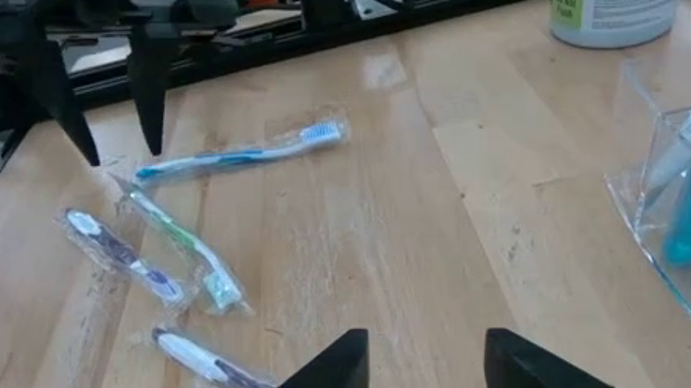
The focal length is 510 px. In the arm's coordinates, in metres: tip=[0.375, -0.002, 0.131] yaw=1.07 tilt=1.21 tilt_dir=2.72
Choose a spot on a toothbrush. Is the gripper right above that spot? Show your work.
Toothbrush: at (325, 134)
Going straight down, the gripper lands: below the image
Error right in the image ≈ -0.075 m
Error up in the image ≈ 0.307 m
Image right, in the arm's axes = (cos(yaw), sin(yaw)) = (cos(1.07), sin(1.07)) = (0.480, 0.877)
Image up, in the arm's axes = (-sin(yaw), cos(yaw)) = (-0.877, 0.480)
Move = error right × image right + error up × image up = -0.075 × (0.480, 0.877) + 0.307 × (-0.877, 0.480) = (-0.305, 0.082) m
Goal = tip + move = (0.375, -0.002) + (-0.305, 0.082) = (0.070, 0.080) m
Length of the move = √((-0.305)² + 0.082²) = 0.316 m
Lined up (within 0.02 m)? 0.316 ≥ 0.02, so no
